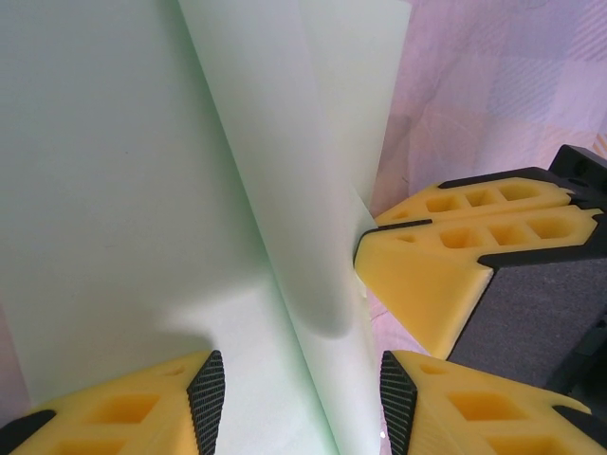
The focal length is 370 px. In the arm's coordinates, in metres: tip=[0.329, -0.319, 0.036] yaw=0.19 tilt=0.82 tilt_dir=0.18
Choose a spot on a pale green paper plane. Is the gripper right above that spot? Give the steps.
Pale green paper plane: pixel (142, 190)
Where the gripper would land: (257, 338)
Gap right in the image ≈ -0.023 m
Gap up in the image ≈ 0.050 m
Image right, in the arm's axes = (cos(yaw), sin(yaw)) = (cos(0.19), sin(0.19)) = (0.982, 0.189)
Image up, in the arm's axes = (-sin(yaw), cos(yaw)) = (-0.189, 0.982)
Move = gap right · image right + gap up · image up = -0.023 · (0.982, 0.189) + 0.050 · (-0.189, 0.982) = (-0.032, 0.045) m
New position = tip + move = (0.329, -0.319) + (-0.032, 0.045) = (0.297, -0.274) m
Length of the move = √((-0.032)² + 0.045²) = 0.055 m
Lined up (within 0.02 m)? 0.055 ≥ 0.02, so no
